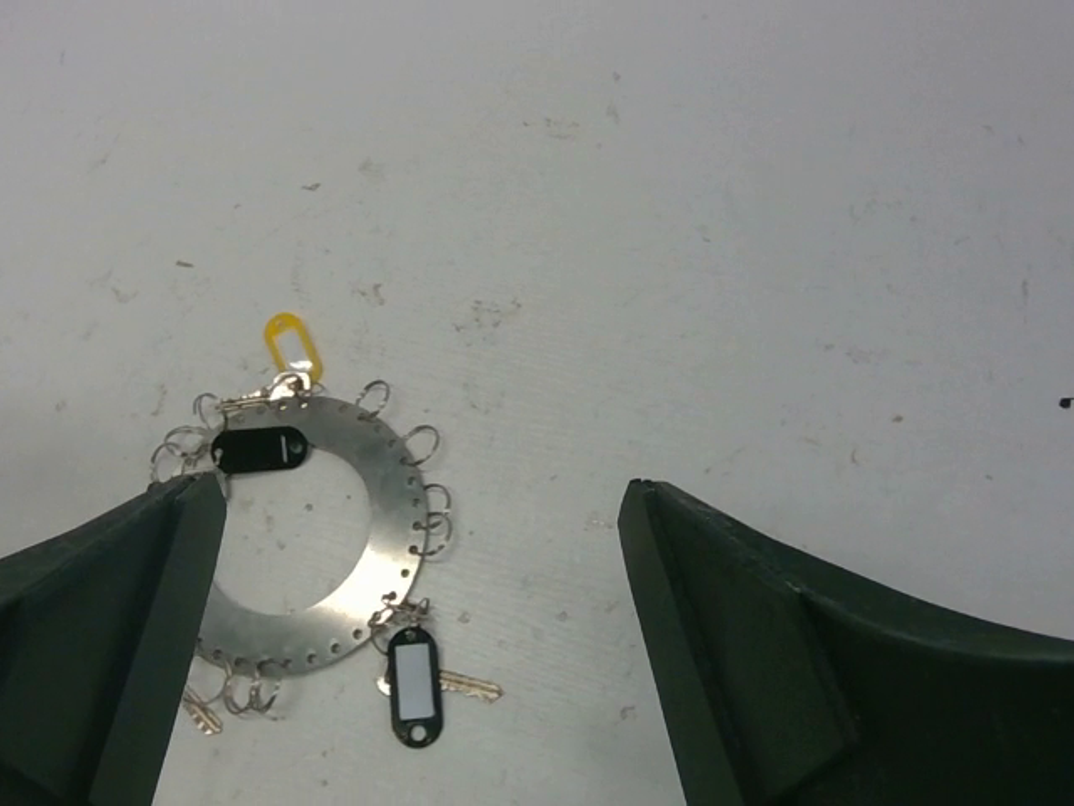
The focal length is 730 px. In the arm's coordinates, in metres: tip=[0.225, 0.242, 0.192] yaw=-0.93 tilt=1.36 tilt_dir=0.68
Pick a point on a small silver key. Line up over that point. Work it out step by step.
Small silver key: at (462, 684)
Going straight down, the gripper lands at: (499, 644)
Error right in the image ≈ -0.016 m
Error up in the image ≈ -0.017 m
Image right, in the arm's axes = (cos(yaw), sin(yaw)) = (cos(-0.93), sin(-0.93)) = (0.598, -0.802)
Image up, in the arm's axes = (-sin(yaw), cos(yaw)) = (0.802, 0.598)
Move = error right * image right + error up * image up = -0.016 * (0.598, -0.802) + (-0.017) * (0.802, 0.598) = (-0.023, 0.003) m
New position = tip + move = (0.225, 0.242) + (-0.023, 0.003) = (0.202, 0.245) m
Length of the move = sqrt((-0.023)^2 + 0.003^2) = 0.023 m
Lined up before moving (within 0.02 m)? 0.023 >= 0.02, so no
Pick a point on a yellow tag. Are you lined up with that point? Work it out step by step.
Yellow tag: at (284, 323)
Going straight down, the gripper lands at: (499, 644)
Error right in the image ≈ -0.113 m
Error up in the image ≈ 0.176 m
Image right, in the arm's axes = (cos(yaw), sin(yaw)) = (cos(-0.93), sin(-0.93)) = (0.598, -0.802)
Image up, in the arm's axes = (-sin(yaw), cos(yaw)) = (0.802, 0.598)
Move = error right * image right + error up * image up = -0.113 * (0.598, -0.802) + 0.176 * (0.802, 0.598) = (0.074, 0.196) m
New position = tip + move = (0.225, 0.242) + (0.074, 0.196) = (0.299, 0.438) m
Length of the move = sqrt(0.074^2 + 0.196^2) = 0.210 m
Lined up (within 0.02 m)? 0.210 >= 0.02, so no
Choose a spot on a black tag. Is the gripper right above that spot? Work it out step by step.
Black tag: at (249, 449)
Going straight down, the gripper lands at: (499, 644)
Error right in the image ≈ -0.123 m
Error up in the image ≈ 0.096 m
Image right, in the arm's axes = (cos(yaw), sin(yaw)) = (cos(-0.93), sin(-0.93)) = (0.598, -0.802)
Image up, in the arm's axes = (-sin(yaw), cos(yaw)) = (0.802, 0.598)
Move = error right * image right + error up * image up = -0.123 * (0.598, -0.802) + 0.096 * (0.802, 0.598) = (0.003, 0.156) m
New position = tip + move = (0.225, 0.242) + (0.003, 0.156) = (0.228, 0.398) m
Length of the move = sqrt(0.003^2 + 0.156^2) = 0.156 m
Lined up (within 0.02 m)? 0.156 >= 0.02, so no
